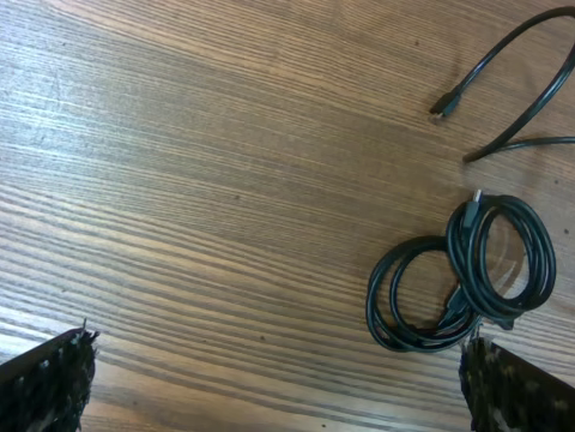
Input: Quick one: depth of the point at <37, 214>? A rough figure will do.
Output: about 27 cm
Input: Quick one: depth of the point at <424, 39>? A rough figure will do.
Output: about 31 cm
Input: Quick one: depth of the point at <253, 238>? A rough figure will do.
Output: about 29 cm
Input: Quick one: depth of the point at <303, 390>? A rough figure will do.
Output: about 31 cm
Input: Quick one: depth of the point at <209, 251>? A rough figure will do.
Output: about 29 cm
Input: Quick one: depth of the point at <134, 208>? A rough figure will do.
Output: about 28 cm
